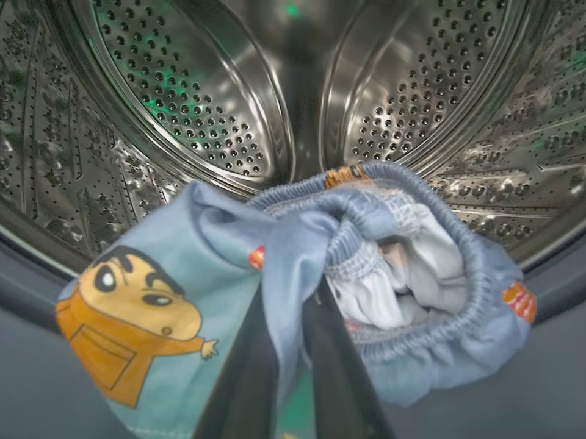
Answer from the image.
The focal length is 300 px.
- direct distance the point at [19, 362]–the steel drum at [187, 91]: 14in
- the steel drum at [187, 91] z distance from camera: 16in
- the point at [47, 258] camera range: 6in
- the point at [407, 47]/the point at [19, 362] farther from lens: the point at [407, 47]
